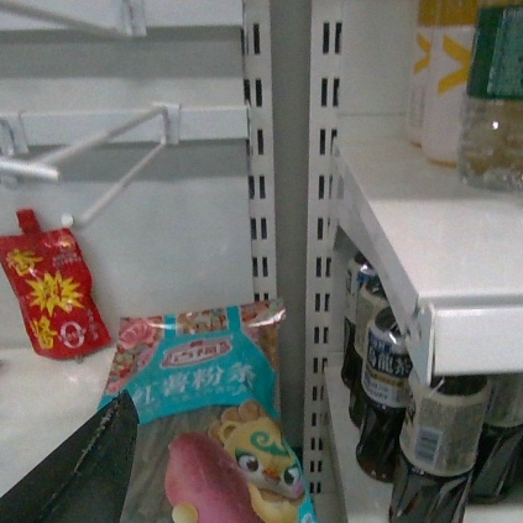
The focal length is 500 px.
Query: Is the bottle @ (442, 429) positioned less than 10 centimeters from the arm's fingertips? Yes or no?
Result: No.
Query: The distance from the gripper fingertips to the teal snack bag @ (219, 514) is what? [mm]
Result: It measures 292 millimeters.
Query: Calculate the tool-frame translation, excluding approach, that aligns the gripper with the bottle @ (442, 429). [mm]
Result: Go 100 millimeters right and 187 millimeters down.
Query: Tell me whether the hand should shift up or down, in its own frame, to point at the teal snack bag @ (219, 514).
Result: You'd move down.
